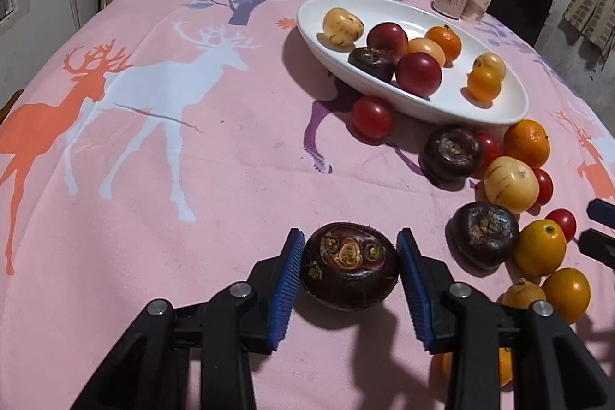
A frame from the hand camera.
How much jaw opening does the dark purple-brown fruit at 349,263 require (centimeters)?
3.8 centimetres.
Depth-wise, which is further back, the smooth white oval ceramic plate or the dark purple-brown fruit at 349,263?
The smooth white oval ceramic plate.
